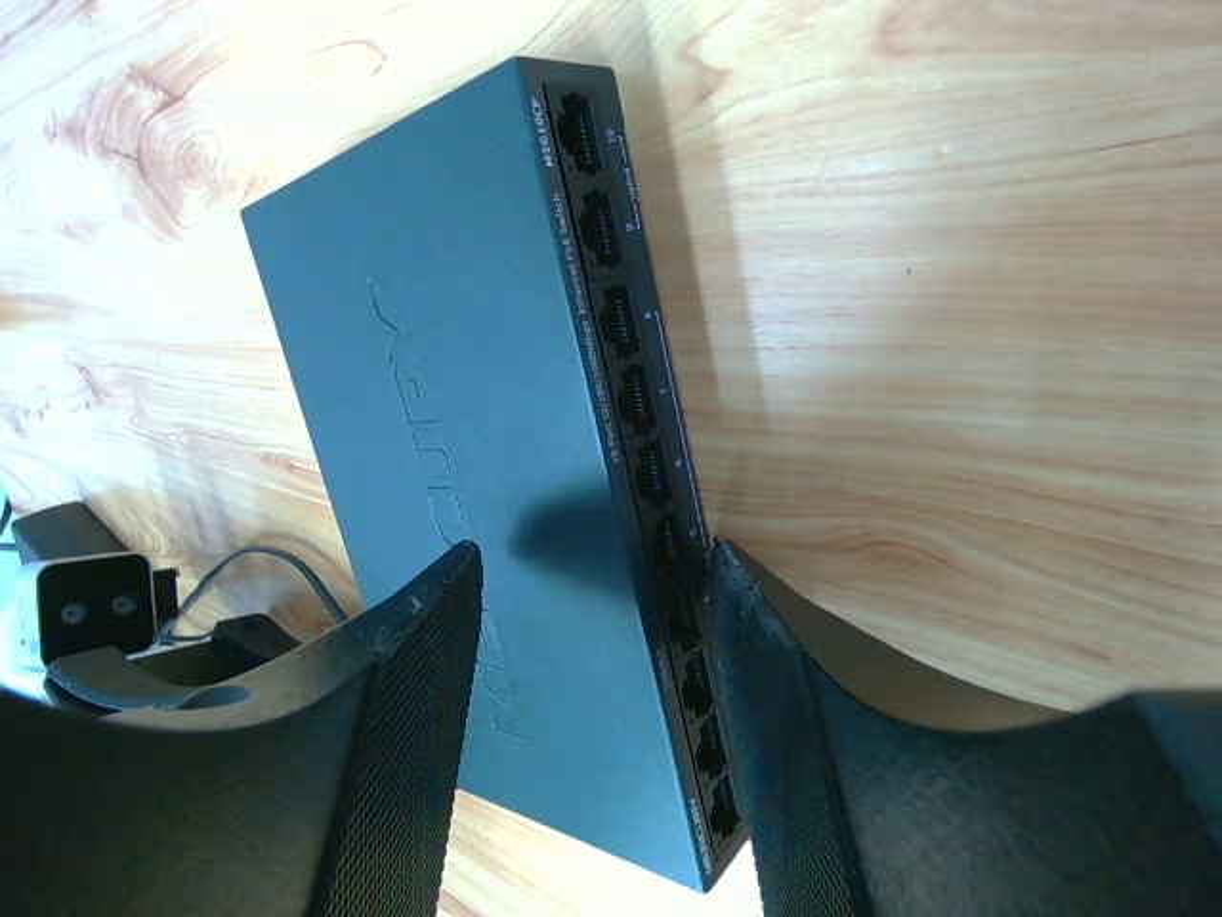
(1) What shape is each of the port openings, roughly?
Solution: Roughly rectangular, with a stepped notch
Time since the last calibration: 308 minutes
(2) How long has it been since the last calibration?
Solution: It has been 308 minutes since the last calibration.
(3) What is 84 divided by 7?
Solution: 84 divided by 7 is 12.
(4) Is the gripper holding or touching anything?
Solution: Its two fingers are apart over a dark network switch, and it isn't clear whether they are touching it.
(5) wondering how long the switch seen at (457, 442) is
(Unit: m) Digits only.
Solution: 0.155
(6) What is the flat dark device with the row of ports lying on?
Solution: It is lying on a surface with a light wood grain.
